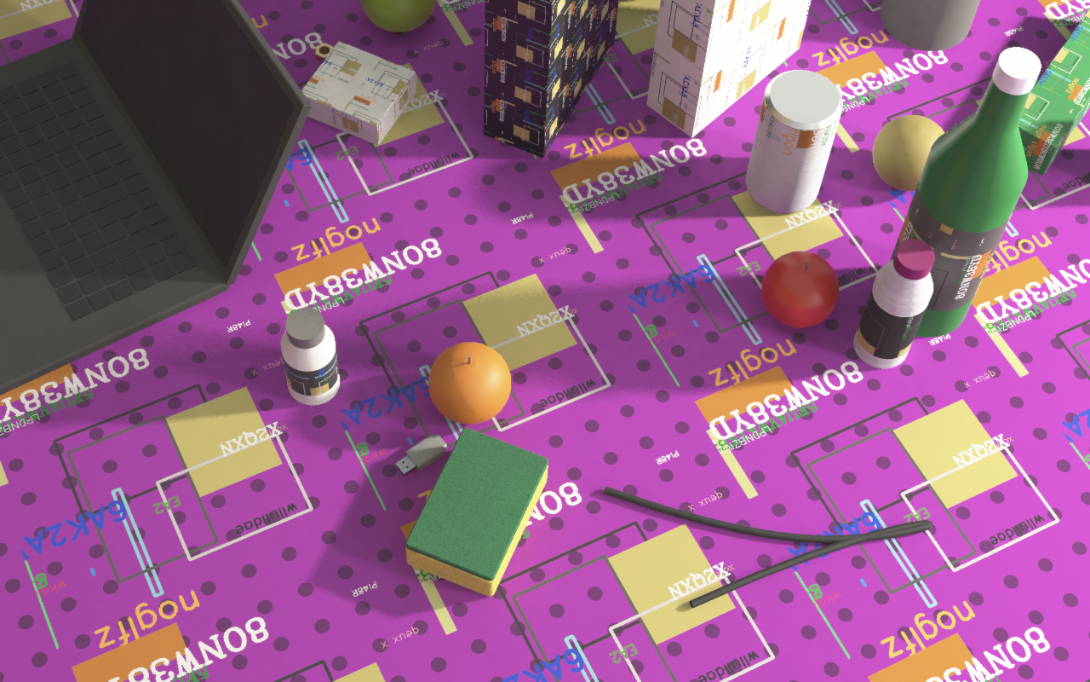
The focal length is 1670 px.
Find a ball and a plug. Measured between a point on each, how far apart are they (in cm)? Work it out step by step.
Ball: at (904, 150), depth: about 145.2 cm
Plug: at (421, 454), depth: about 132.9 cm
Offset in the image plane: about 48.3 cm
Depth offset = 145.2 - 132.9 = 12.3 cm
Total distance = sqrt(offset in the image plane^2 + depth offset^2) = sqrt(48.3^2 + 12.3^2) = 49.8 cm
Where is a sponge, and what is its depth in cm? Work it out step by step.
Location: (477, 511)
Edge pixels: (445, 578), (507, 444)
Apparent span = sqrt((507 - 445)^2 + (578 - 444)^2) = 148 px
True span: about 11.6 cm
Depth = focal length * true span / apparent span = 1670 * 11.6 / 148 = 130.9 cm
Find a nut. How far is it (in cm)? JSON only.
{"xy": [323, 49], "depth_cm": 156.3}
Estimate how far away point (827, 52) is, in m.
1.590
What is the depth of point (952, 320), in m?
1.403
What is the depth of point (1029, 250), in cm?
147.3
